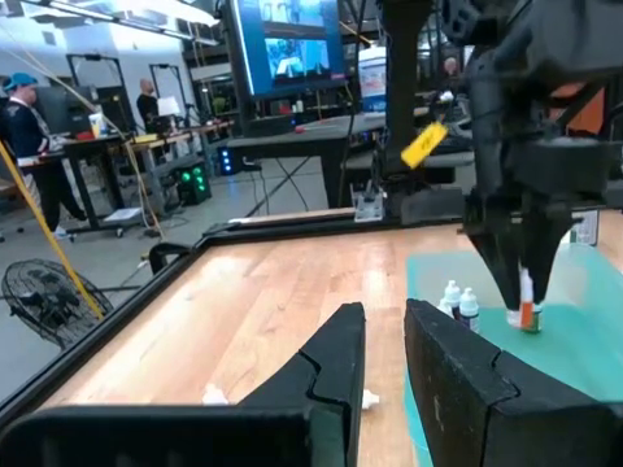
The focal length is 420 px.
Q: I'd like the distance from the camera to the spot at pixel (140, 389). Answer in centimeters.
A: ~41.4 cm
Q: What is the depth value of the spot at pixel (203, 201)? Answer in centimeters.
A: ~488.5 cm
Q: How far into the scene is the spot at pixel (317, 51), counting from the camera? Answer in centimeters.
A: ~147.2 cm
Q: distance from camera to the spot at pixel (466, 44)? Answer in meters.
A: ~0.314 m
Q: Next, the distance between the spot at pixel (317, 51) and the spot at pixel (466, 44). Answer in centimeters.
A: ~126.1 cm
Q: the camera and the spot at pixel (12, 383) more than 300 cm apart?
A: No
